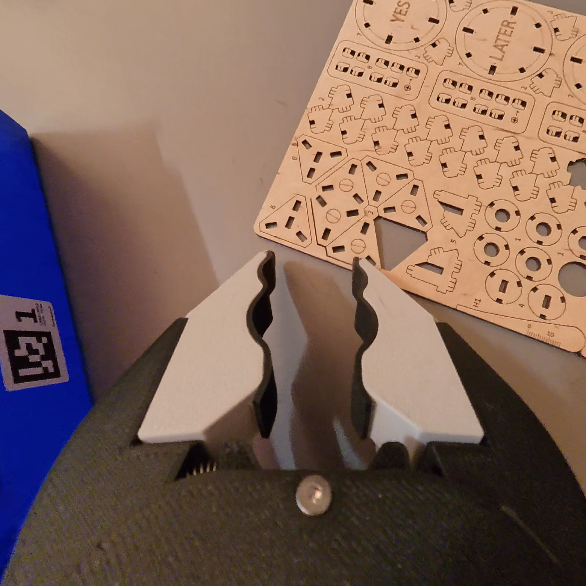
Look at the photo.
Operator: What's the depth of the point at (468, 137) in this frame? Report lengths in cm.
Robot: It's about 15.6 centimeters away.
Operator: Who's farther from the camera here, the point at (400, 105) or the point at (132, 83)?
Robot: The point at (132, 83) sits farther back.
Operator: Is the separation between the point at (91, 168) and the camera under 10 centimeters?
Robot: no
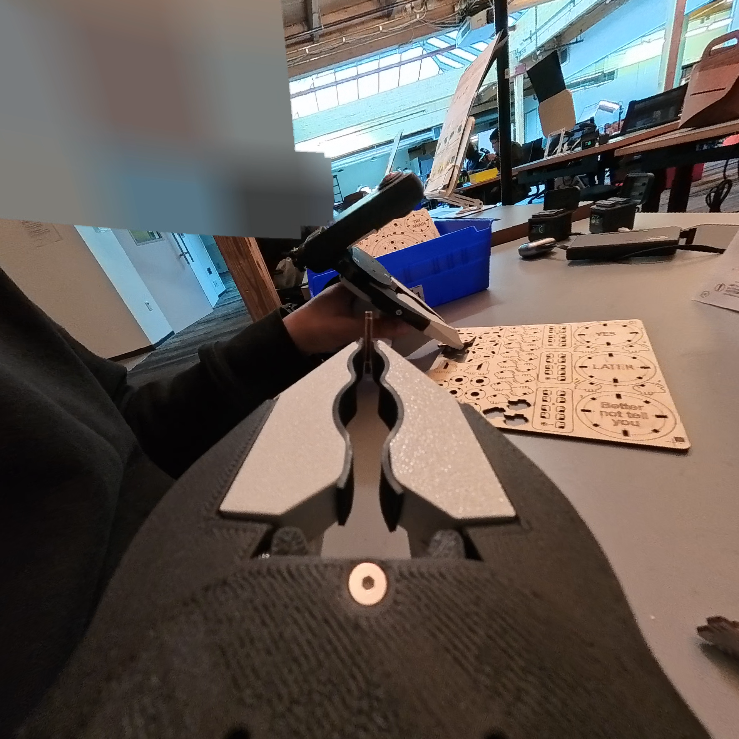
Operator: What's the depth of the point at (487, 56) in this frame? Report lengths in cm.
Robot: It's about 102.2 centimeters away.
Operator: Who's farther from the camera here, the point at (613, 96) or the point at (92, 382)?
Robot: The point at (613, 96) sits farther back.
Operator: Is the separation between the point at (705, 42) and the camera under 300 centimeters?
Robot: no
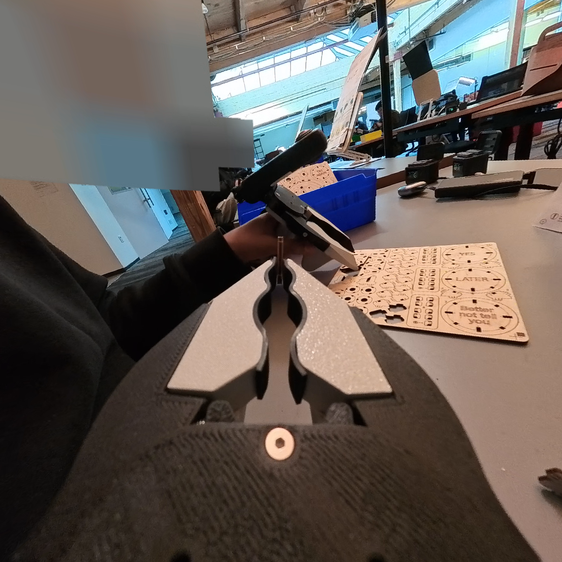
Operator: What's the depth of the point at (209, 404) in this frame? Report lengths in cm.
Robot: It's about 6.2 centimeters away.
Operator: Who's farther from the camera here, the point at (541, 22) or the point at (429, 160)?
Robot: The point at (541, 22) sits farther back.
Operator: Is the separation between the point at (491, 63) and the camera under 280 centimeters?
Robot: no
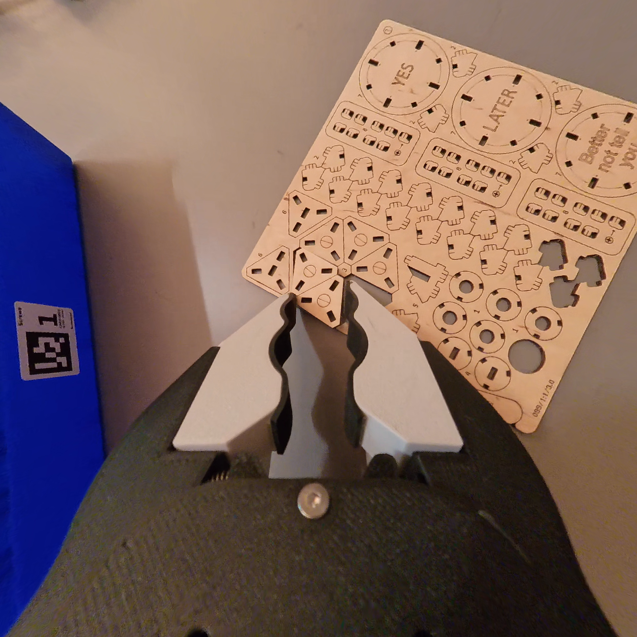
Operator: What's the depth of the point at (616, 88) in this frame? Report lengths in cm.
Robot: It's about 15.1 centimeters away.
Operator: Is the separation between the point at (513, 382) and the camera under 10 centimeters?
Robot: no
